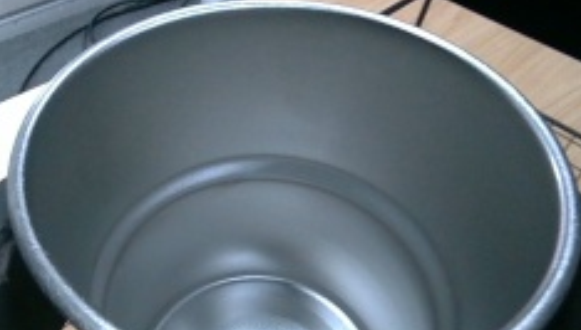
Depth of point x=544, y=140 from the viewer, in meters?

0.087 m

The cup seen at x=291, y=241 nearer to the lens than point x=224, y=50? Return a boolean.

False

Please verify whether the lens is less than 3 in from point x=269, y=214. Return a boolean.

False

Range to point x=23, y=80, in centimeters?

144.5 cm

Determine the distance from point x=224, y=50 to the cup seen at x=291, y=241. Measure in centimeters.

5.1 cm

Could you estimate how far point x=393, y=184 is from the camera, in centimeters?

12.0 cm

